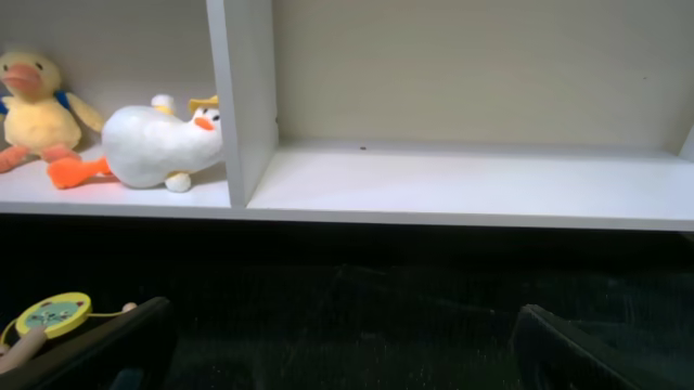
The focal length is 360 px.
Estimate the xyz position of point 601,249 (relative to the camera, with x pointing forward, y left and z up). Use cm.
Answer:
(41.1, -29.9, -6.0)

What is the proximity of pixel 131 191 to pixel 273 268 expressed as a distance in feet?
0.51

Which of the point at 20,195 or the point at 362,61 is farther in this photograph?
the point at 362,61

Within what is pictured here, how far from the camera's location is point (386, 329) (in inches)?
12.18

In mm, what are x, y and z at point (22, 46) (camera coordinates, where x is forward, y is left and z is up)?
(411, 375, 178)

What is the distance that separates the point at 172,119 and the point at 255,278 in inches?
6.87

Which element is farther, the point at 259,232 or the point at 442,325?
the point at 259,232

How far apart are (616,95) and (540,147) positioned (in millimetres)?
112

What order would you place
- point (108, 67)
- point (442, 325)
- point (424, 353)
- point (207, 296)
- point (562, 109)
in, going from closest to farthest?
point (424, 353) < point (442, 325) < point (207, 296) < point (108, 67) < point (562, 109)

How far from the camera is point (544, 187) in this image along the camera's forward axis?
0.37 meters

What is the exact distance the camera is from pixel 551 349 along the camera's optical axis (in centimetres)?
7.9

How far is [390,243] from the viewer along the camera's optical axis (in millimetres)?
423

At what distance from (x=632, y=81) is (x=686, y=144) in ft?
0.40

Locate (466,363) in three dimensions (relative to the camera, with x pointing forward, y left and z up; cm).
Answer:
(28.1, -9.7, -13.1)

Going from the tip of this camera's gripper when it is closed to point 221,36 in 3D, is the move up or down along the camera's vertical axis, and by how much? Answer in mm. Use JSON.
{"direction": "up", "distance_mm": 148}

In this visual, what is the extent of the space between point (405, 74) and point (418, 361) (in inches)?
13.06

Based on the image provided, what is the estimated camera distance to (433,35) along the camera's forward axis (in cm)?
42.6

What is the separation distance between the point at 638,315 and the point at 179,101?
542mm

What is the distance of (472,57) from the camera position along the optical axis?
439 mm

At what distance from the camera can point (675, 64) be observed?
0.44 meters

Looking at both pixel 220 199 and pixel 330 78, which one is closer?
pixel 220 199

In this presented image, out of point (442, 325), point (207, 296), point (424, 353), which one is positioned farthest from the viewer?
point (207, 296)

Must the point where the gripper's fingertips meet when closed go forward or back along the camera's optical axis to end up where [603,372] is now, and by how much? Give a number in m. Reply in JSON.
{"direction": "back", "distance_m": 0.034}

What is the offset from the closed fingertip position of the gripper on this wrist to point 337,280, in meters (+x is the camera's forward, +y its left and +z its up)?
(0.265, 0.008, -0.053)

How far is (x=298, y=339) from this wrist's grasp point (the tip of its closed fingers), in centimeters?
22.2

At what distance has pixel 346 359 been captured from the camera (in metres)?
0.28

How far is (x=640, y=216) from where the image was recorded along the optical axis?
0.32 m
